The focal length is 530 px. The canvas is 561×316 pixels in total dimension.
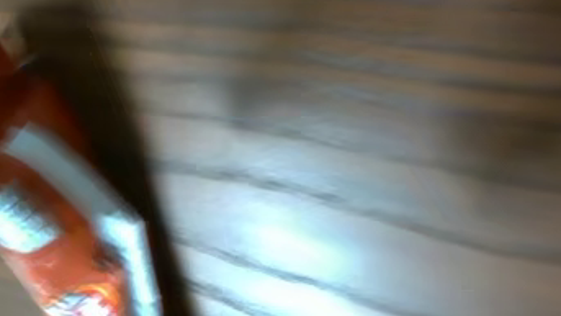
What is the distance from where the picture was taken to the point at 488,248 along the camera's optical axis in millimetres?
124

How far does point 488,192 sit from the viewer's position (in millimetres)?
119

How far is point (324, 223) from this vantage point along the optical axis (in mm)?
131

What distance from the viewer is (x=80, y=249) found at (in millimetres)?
123

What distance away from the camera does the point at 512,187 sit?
11.8 centimetres

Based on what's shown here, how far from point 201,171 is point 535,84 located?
73 millimetres

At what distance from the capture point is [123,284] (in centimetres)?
12.9

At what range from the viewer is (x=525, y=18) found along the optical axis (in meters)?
0.107

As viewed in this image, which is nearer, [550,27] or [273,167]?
[550,27]

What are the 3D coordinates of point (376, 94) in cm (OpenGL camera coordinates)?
(1.9, 1.3, -11.7)

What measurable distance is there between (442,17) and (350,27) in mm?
17

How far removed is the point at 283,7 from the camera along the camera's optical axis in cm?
11.4

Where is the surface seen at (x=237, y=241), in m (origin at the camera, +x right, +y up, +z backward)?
(-0.011, -0.022, -0.139)

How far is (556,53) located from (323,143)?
0.046 m

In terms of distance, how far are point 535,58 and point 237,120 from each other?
60 mm

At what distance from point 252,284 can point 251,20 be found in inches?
2.69

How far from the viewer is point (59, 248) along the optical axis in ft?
0.396

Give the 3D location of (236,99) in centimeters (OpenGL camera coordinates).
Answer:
(-1.1, 1.3, -12.4)

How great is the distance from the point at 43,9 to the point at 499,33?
0.332 feet

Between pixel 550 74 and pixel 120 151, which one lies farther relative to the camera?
pixel 120 151

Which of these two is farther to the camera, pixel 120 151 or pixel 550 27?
pixel 120 151
